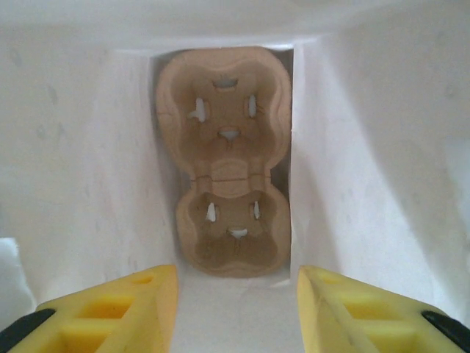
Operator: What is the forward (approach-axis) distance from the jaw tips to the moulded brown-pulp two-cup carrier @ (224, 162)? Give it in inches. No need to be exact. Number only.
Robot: 6
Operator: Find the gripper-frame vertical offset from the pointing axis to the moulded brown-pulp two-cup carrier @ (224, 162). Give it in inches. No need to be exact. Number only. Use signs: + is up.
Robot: -1
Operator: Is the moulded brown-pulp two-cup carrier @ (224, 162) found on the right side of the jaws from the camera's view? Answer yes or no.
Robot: no
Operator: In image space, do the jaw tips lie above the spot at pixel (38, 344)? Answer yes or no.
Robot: yes
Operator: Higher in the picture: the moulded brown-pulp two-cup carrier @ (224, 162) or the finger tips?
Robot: the moulded brown-pulp two-cup carrier @ (224, 162)
